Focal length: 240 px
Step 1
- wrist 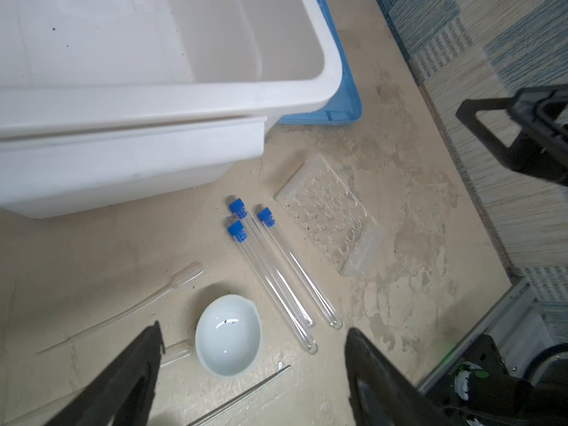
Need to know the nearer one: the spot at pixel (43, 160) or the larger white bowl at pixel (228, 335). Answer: The spot at pixel (43, 160)
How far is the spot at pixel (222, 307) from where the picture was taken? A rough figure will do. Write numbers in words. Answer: Twenty-three centimetres
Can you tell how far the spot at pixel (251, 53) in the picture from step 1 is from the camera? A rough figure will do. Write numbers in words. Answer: Nineteen centimetres
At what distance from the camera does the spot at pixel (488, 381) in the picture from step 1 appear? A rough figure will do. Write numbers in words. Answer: Thirty-four centimetres
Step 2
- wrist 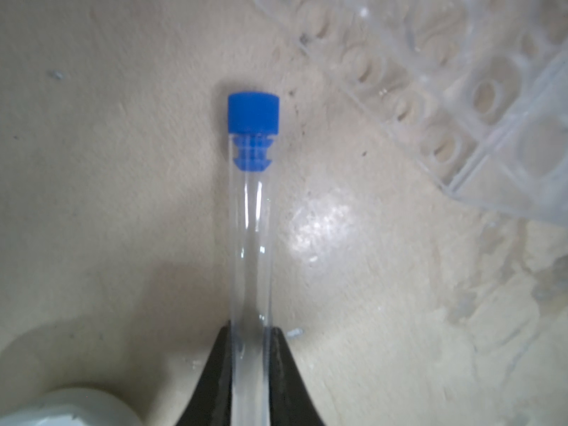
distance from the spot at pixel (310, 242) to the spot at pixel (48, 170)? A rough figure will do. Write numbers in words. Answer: Nine centimetres
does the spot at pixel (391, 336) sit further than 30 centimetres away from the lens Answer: No
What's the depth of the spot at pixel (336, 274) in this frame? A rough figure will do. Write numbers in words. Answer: Ten centimetres
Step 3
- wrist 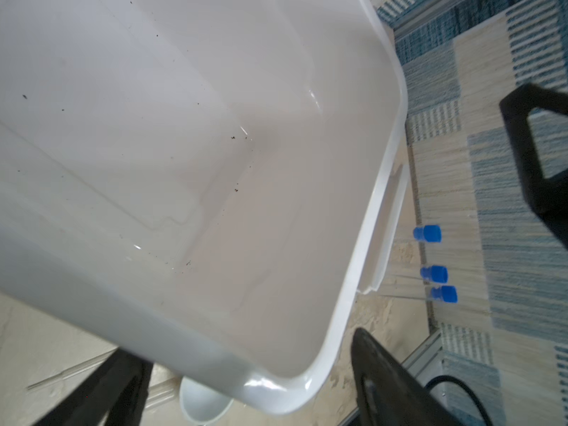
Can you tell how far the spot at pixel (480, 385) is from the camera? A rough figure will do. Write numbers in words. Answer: Sixty-two centimetres
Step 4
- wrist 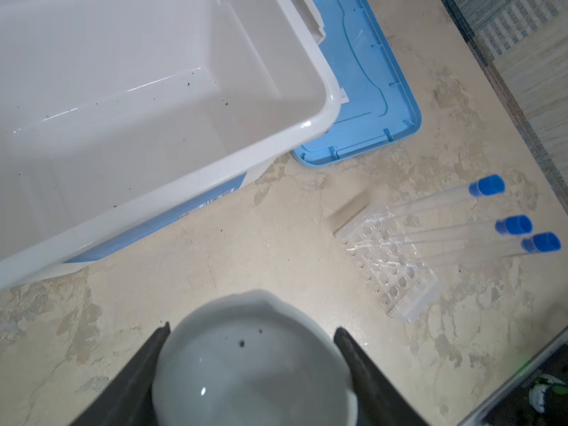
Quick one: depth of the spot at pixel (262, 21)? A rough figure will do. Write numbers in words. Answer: Twenty-two centimetres
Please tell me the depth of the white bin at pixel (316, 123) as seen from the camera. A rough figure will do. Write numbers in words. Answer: Eighteen centimetres
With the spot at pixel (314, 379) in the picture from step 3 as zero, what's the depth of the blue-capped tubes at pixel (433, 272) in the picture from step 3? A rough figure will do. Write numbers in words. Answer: Fifteen centimetres
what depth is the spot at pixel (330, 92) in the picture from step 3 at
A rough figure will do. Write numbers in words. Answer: Twenty-three centimetres
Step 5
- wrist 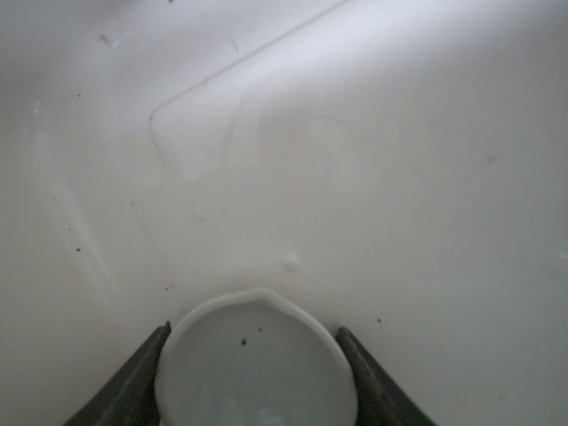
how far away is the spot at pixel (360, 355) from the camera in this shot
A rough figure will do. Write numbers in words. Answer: Eight centimetres
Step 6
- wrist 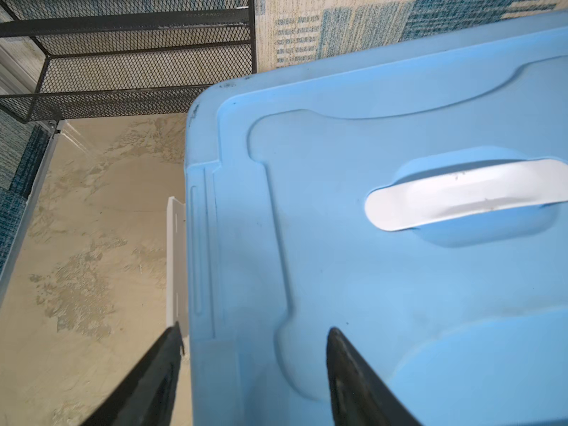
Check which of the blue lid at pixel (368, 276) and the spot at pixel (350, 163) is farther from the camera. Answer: The spot at pixel (350, 163)
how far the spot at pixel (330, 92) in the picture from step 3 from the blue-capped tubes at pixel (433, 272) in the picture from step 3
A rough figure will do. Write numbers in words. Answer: Nineteen centimetres
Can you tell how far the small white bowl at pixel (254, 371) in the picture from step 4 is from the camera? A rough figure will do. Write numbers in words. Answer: Seven centimetres
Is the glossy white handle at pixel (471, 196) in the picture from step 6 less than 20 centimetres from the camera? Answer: Yes
